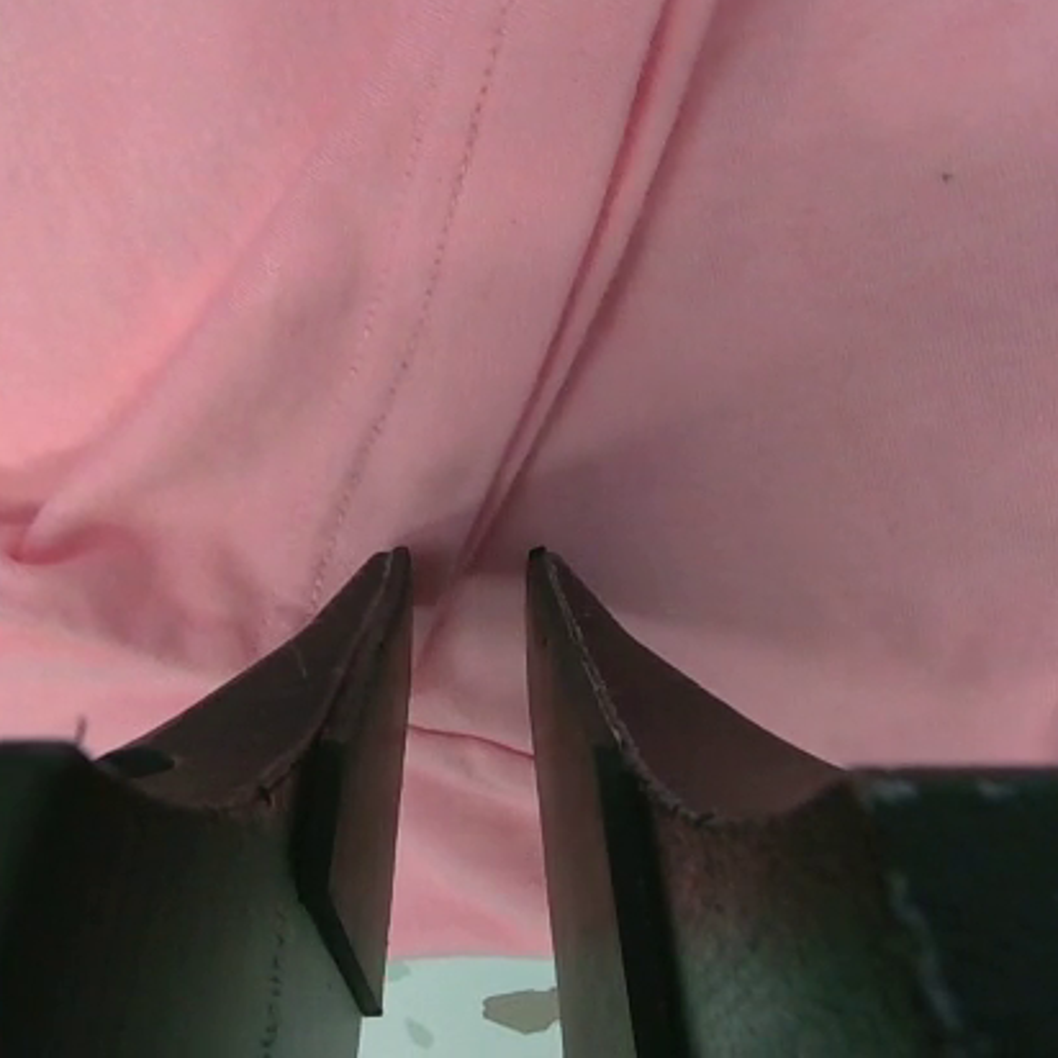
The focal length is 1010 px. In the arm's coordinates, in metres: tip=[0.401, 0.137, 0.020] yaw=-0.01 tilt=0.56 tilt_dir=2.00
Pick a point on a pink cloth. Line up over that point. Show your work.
Pink cloth: pixel (160, 224)
Where the gripper would land: (470, 571)
Offset right in the picture ≈ -0.046 m
Offset up in the picture ≈ 0.050 m
Picture right, in the arm's axes = (cos(yaw), sin(yaw)) = (cos(-0.01), sin(-0.01)) = (1.000, -0.010)
Picture up, in the arm's axes = (-sin(yaw), cos(yaw)) = (0.010, 1.000)
Move = offset right × picture right + offset up × picture up = -0.046 × (1.000, -0.010) + 0.050 × (0.010, 1.000) = (-0.045, 0.050) m
New position = tip + move = (0.401, 0.137) + (-0.045, 0.050) = (0.356, 0.187) m
Length of the move = √((-0.045)² + 0.050²) = 0.067 m
Already lined up (within 0.02 m)? 0.067 ≥ 0.02, so no
